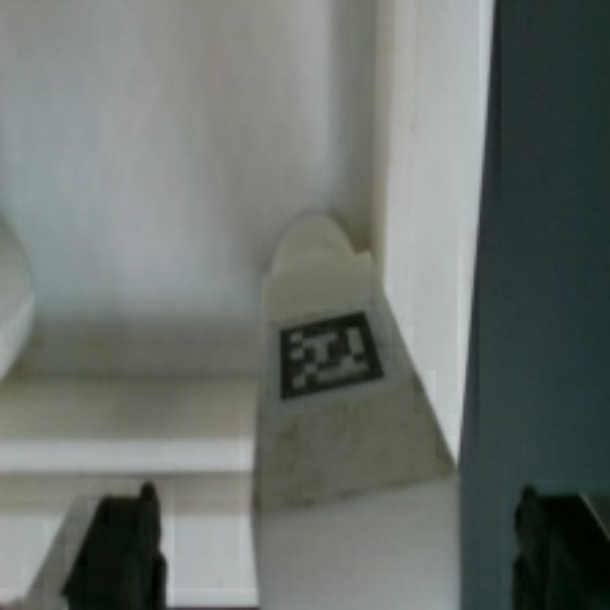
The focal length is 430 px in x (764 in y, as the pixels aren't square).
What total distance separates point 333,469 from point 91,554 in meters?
0.041

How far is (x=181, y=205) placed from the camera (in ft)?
0.489

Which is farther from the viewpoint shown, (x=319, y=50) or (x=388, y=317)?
(x=319, y=50)

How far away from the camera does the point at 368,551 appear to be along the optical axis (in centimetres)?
6.8

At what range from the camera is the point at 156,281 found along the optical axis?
15.3 cm

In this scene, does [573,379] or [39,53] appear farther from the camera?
[573,379]

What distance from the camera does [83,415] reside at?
0.464ft

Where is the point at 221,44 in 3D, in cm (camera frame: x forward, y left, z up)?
(14.1, 2.9, 4.7)

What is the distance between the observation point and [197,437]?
0.446 feet

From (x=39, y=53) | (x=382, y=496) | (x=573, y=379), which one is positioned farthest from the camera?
(x=573, y=379)

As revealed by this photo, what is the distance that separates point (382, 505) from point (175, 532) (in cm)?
9.6

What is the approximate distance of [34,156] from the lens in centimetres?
14.4

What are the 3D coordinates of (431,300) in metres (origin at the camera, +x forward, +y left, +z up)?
(0.132, -0.038, 0.000)

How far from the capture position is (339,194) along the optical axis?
0.151m

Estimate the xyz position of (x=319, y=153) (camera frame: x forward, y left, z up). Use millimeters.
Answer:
(148, -4, 28)

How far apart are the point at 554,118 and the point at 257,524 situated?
0.453ft

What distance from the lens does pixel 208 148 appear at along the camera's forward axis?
0.480 feet

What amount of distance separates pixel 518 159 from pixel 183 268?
121 millimetres

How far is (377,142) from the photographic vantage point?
0.144 metres

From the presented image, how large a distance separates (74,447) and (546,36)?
17.1cm

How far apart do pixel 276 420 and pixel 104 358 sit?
0.102 meters

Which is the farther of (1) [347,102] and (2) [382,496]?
(1) [347,102]

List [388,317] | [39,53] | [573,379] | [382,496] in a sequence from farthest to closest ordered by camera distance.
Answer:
[573,379] → [39,53] → [388,317] → [382,496]
